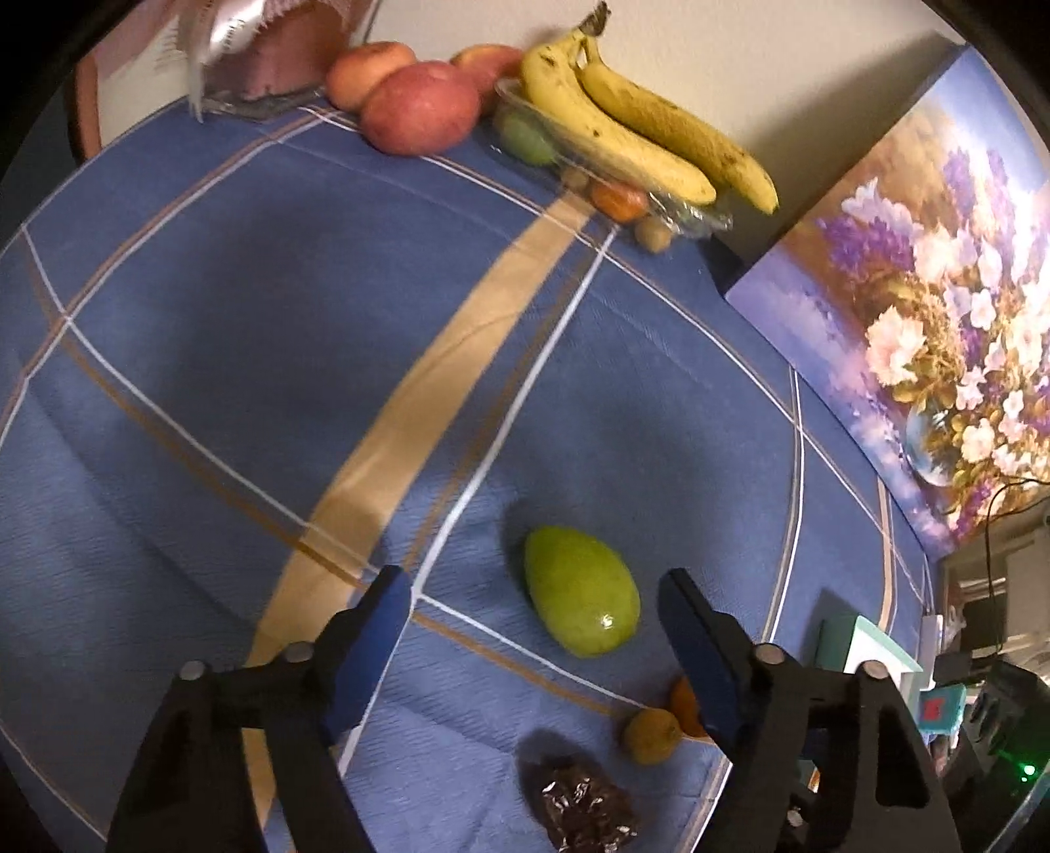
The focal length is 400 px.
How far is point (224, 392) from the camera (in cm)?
12.2
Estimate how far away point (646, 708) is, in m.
0.15
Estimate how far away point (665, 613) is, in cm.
10.4
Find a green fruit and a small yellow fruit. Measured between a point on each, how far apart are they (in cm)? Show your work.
Green fruit: at (581, 588), depth: about 12.7 cm
Small yellow fruit: at (654, 733), depth: about 13.3 cm
Difference across the image: about 7.9 cm
Depth difference = 13.3 - 12.7 = 0.6 cm
Distance = sqrt(difference across the image^2 + depth difference^2) = sqrt(7.9^2 + 0.6^2) = 7.9 cm
